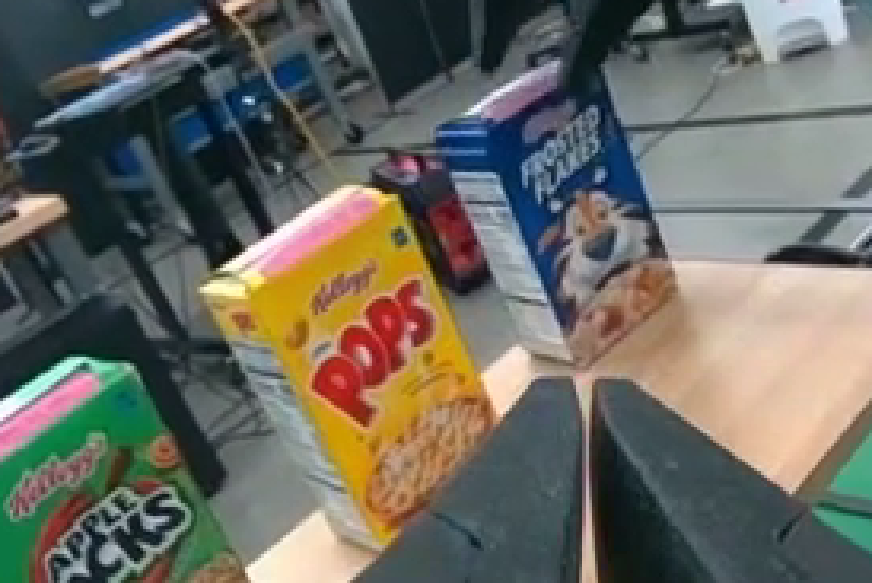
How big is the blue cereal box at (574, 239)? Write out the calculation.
True size ≈ 12.8 cm
Endpoints: (509, 88), (618, 340)
Size in pixels = √((618 − 509)² + (340 − 88)²) = 275 px
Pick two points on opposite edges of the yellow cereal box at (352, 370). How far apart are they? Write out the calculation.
True size ≈ 7.9 cm
Endpoints: (269, 414), (450, 320)
Size in pixels = √((450 − 269)² + (414 − 320)²) = 204 px
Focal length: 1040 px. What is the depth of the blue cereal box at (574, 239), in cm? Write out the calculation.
Depth = focal length × true size / size in pixels = 1040 × 12.8 / 275 = 48.4 cm
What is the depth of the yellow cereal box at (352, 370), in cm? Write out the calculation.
Depth = focal length × true size / size in pixels = 1040 × 7.9 / 204 = 40.3 cm
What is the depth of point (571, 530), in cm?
7.3
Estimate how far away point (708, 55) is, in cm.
477.3
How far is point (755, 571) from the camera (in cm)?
6.6
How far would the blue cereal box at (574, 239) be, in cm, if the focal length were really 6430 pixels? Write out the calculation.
Depth = focal length × true size / size in pixels = 6430 × 12.8 / 275 = 299.3 cm
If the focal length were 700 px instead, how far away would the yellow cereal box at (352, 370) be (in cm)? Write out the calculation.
Depth = focal length × true size / size in pixels = 700 × 7.9 / 204 = 27.1 cm
